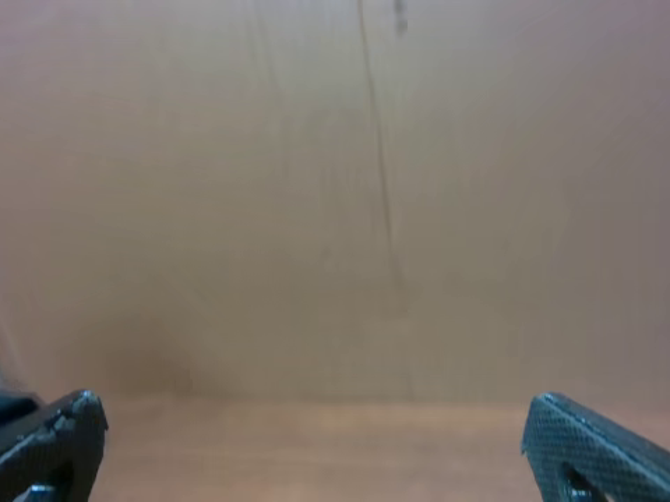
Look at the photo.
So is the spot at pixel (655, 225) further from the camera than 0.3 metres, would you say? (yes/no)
yes
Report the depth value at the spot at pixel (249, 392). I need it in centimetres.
79 centimetres
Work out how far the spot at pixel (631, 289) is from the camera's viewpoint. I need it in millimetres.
587 millimetres
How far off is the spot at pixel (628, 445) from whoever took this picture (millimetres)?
70 millimetres
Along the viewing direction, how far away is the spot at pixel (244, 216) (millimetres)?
692 millimetres
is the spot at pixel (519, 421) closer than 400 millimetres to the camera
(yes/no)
no
